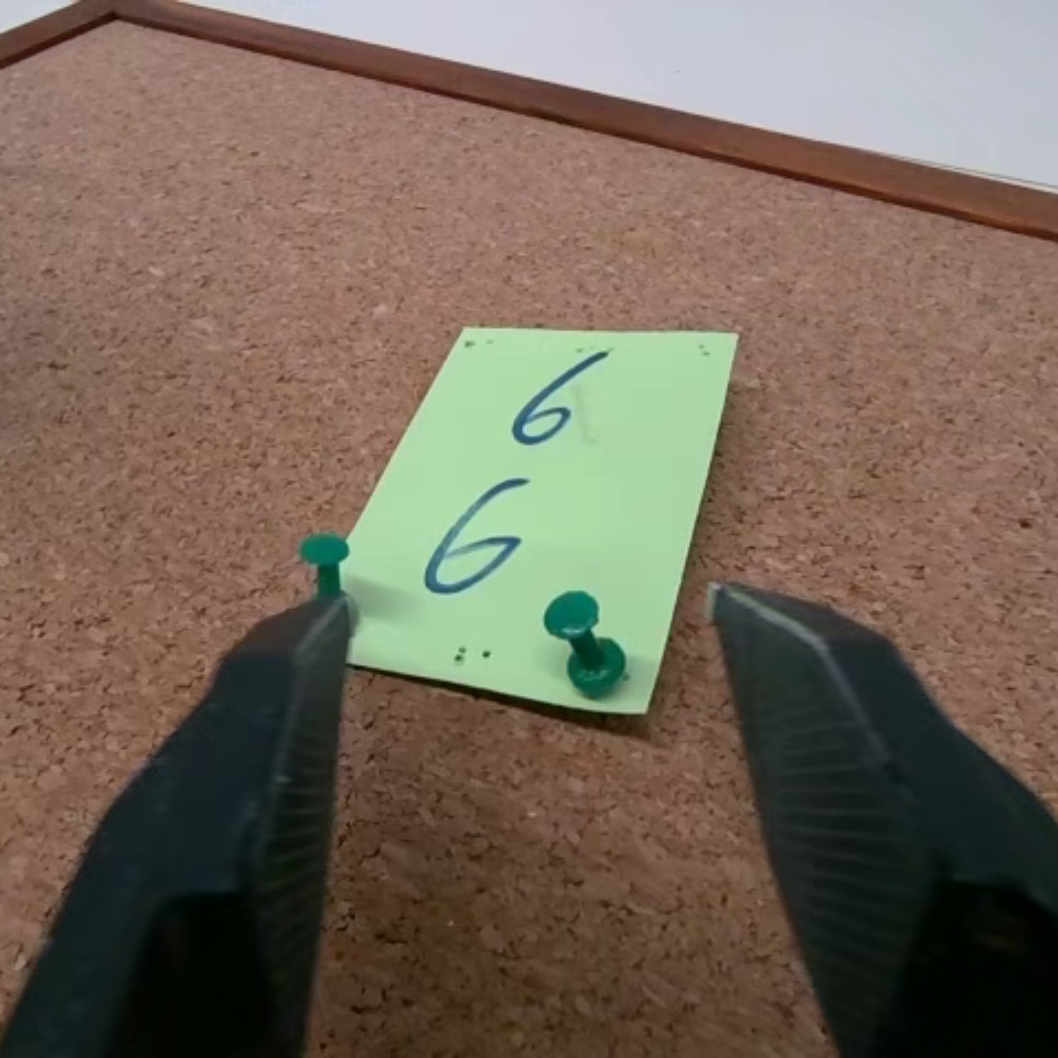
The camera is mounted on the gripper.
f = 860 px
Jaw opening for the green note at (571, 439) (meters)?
around 0.051 m

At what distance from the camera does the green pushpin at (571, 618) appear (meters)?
around 0.114 m

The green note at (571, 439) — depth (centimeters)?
around 15.0 cm

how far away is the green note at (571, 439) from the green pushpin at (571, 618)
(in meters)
around 0.046 m

